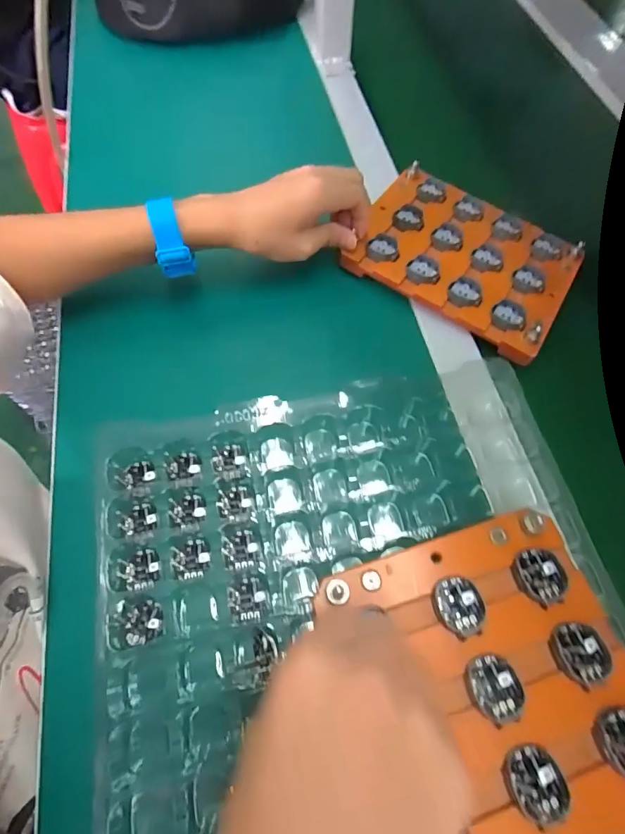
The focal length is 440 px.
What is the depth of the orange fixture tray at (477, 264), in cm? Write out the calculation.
Endpoints: (371, 205), (559, 310)
True size ≈ 19.6 cm
Apparent size = √((559 − 371)² + (310 − 205)²) = 215 px
Distance from the camera = focal length × true size / apparent size = 440 × 19.6 / 215 = 40.1 cm
